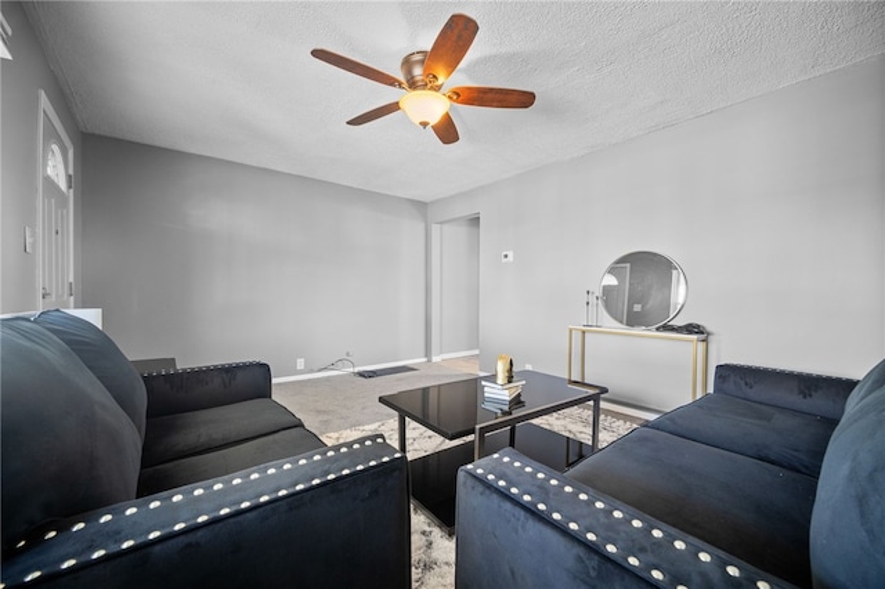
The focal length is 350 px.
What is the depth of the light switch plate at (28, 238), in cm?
177.6
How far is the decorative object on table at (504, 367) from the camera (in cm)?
193.5
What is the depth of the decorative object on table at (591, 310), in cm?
342.4
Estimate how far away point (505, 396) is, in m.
1.798
